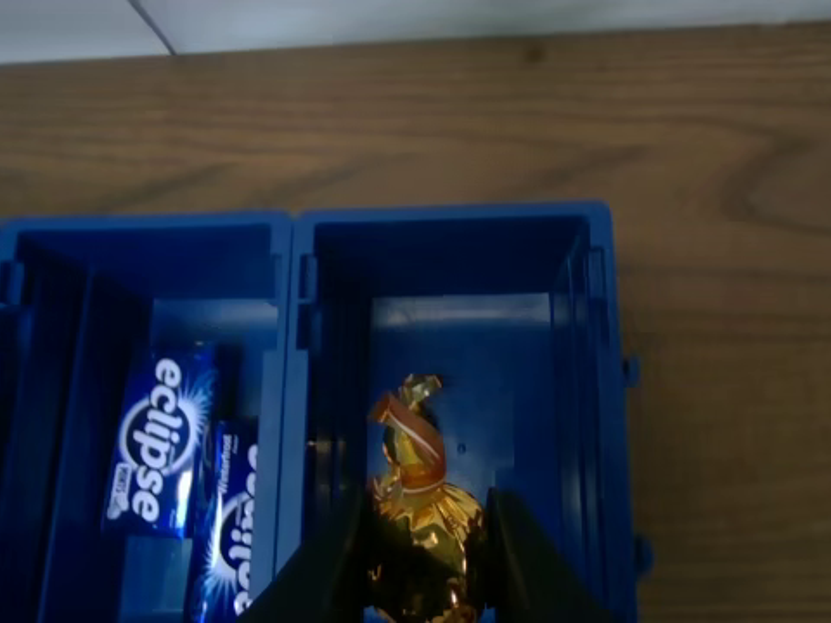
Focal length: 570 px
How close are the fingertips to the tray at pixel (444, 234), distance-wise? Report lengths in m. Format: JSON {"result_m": 0.110}
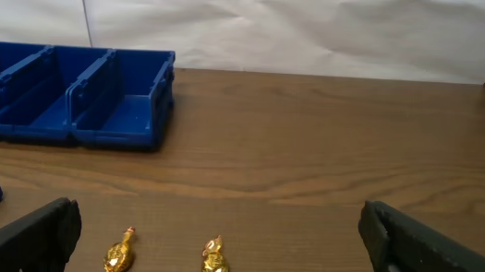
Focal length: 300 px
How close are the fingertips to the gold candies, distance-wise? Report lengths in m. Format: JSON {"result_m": 0.194}
